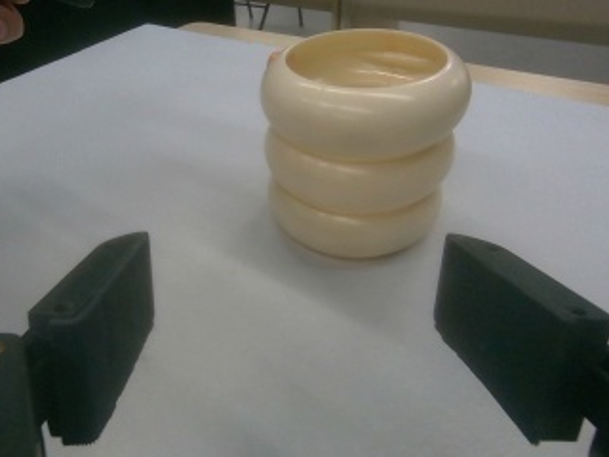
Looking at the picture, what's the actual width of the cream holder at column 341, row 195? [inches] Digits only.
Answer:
3.7
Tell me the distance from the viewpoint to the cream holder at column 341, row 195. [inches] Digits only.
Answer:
8.0
